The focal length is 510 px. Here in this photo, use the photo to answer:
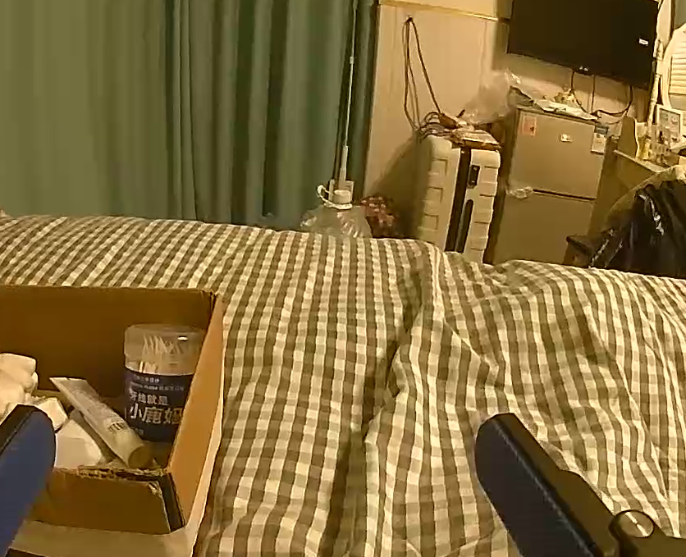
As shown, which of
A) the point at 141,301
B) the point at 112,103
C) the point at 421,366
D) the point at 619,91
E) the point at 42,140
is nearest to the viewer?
the point at 141,301

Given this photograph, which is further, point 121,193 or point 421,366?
point 121,193

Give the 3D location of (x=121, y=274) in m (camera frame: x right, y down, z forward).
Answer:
(-0.251, -0.004, 0.538)

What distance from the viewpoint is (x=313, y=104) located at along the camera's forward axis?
2185mm

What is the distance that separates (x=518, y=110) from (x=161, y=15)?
61.87 inches

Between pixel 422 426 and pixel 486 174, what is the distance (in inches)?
61.08

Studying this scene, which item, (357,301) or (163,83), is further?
(163,83)

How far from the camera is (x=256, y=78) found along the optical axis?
2095 mm

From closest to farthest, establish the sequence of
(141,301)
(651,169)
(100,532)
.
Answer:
(100,532) → (141,301) → (651,169)

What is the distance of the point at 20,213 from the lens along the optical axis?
1152 millimetres

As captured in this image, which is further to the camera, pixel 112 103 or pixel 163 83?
pixel 163 83

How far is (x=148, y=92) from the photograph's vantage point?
1.922 metres

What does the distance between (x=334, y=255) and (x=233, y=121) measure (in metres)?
1.800

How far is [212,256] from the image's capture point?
60.4cm

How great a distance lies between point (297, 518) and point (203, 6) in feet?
7.391

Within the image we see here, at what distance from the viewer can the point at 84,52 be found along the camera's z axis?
133.4cm

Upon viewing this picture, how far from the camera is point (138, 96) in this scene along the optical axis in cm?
181.7

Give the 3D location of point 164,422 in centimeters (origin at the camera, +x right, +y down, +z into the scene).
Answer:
(-12.0, 10.0, 32.2)

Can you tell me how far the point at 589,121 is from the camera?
68.29 inches

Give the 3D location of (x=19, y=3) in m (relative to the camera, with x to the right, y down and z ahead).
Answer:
(-0.804, -0.715, 0.958)

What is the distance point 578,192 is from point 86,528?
6.526 ft

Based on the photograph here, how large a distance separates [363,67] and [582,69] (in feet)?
3.257

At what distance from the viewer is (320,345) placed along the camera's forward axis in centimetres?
45.7
